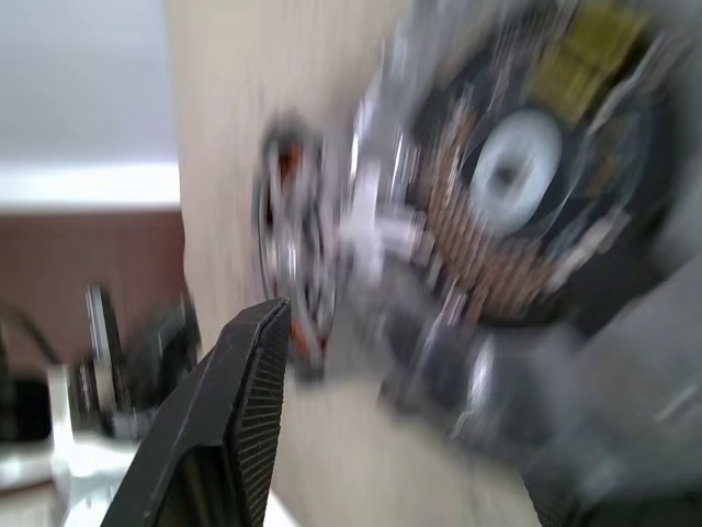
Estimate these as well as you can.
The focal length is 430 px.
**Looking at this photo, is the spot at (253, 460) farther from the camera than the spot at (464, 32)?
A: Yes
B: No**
B: No

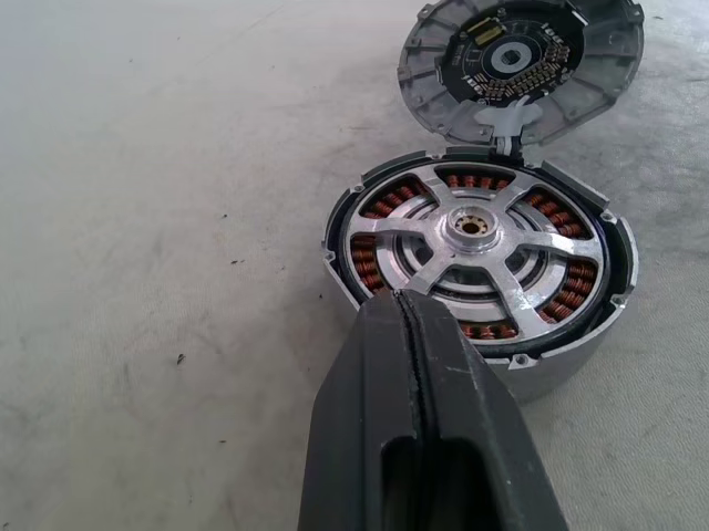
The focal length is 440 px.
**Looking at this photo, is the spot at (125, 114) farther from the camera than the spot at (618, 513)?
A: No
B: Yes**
B: Yes

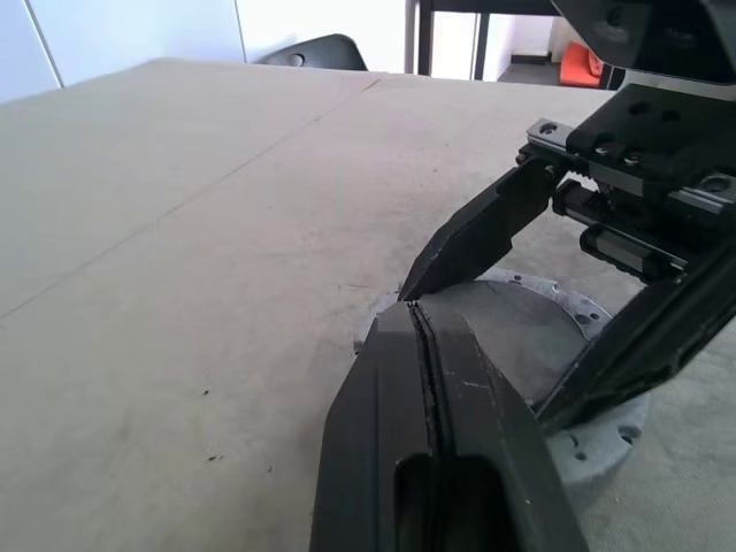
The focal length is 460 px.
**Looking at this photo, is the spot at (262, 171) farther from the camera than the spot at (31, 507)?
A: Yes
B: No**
A: Yes

